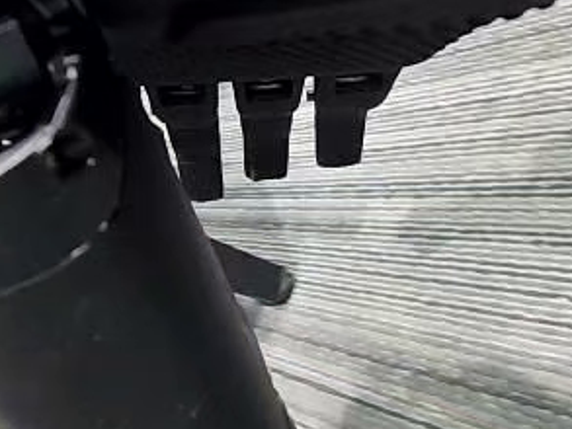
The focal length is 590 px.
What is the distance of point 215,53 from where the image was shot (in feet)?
0.227

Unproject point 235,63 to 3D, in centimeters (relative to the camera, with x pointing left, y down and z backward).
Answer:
(0.6, -1.9, -7.3)

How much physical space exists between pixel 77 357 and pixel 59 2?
0.037 m

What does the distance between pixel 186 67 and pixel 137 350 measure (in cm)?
3.4

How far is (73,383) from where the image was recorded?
2.53 inches

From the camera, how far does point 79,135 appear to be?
0.184 ft

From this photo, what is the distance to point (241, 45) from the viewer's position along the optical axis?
0.068 metres

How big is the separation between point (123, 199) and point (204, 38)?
0.064 ft

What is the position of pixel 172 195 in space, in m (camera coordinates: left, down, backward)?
(0.013, -0.002, -0.068)

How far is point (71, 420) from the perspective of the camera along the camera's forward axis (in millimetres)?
67

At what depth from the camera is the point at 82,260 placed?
5.8 centimetres

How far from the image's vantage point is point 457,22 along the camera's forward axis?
0.067 meters

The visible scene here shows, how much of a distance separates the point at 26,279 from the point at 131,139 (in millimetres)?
18

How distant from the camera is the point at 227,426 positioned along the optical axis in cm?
8.0

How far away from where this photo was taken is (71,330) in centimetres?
6.1

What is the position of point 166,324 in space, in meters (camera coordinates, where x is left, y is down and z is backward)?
(0.014, 0.013, -0.068)
